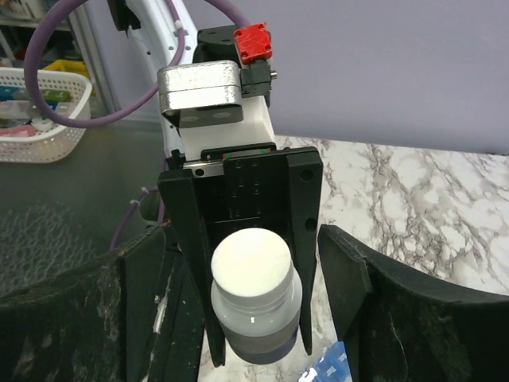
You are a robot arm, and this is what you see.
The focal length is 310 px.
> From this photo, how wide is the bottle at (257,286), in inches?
1.9
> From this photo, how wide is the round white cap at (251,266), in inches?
1.5
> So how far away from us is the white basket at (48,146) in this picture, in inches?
23.9
